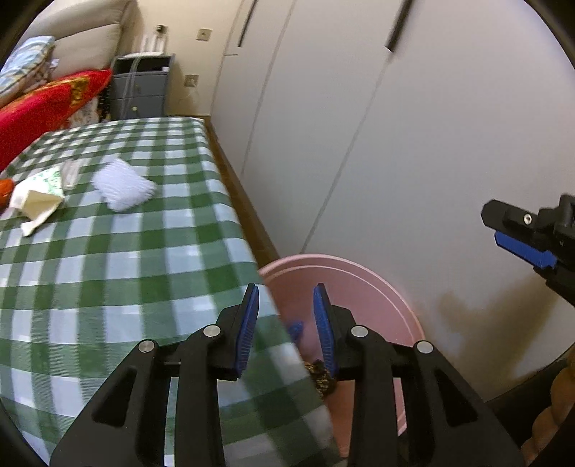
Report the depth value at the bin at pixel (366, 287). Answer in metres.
About 0.303 metres
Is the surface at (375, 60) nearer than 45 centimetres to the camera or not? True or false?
True
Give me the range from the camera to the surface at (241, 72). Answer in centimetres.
About 76.1 centimetres
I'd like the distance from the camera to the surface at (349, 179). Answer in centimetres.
About 35.3 centimetres
